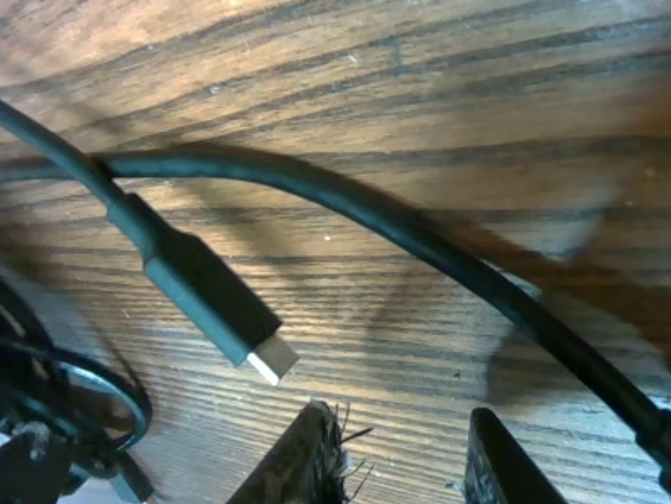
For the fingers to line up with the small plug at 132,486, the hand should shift 0.11m left.
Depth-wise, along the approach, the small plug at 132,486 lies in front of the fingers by 0.09m.
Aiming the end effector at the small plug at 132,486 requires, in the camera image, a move down.
